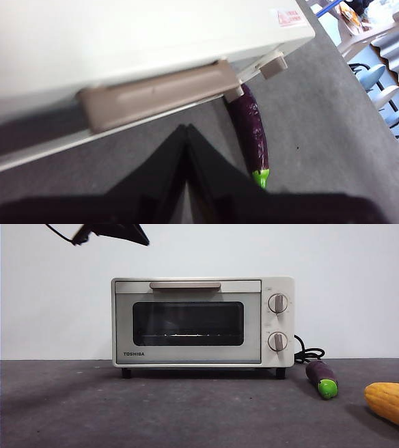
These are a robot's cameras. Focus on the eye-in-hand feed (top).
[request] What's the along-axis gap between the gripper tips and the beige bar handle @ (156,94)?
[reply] 0.089 m.
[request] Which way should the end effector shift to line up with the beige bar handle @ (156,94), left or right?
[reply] Pretty sure it's left.
